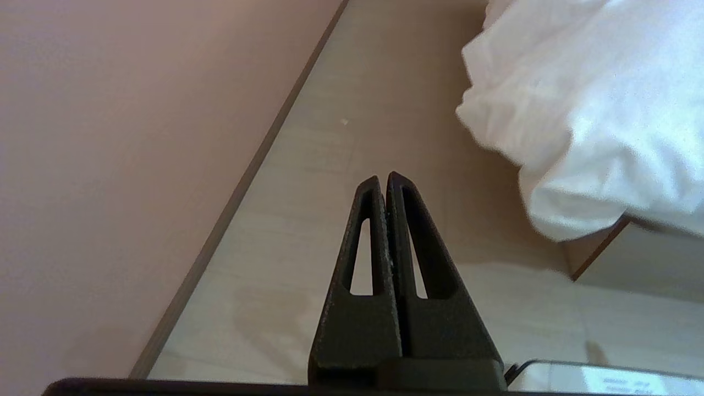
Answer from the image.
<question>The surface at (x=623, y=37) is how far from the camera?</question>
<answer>43.9 cm from the camera.</answer>
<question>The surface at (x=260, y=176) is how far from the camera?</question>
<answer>103.4 cm from the camera.</answer>
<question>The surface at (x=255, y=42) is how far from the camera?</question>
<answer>92.3 cm from the camera.</answer>
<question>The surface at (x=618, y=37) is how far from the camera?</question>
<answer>44.2 cm from the camera.</answer>
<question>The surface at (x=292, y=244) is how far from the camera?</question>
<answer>88.3 cm from the camera.</answer>
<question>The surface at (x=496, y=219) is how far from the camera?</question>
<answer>96.2 cm from the camera.</answer>
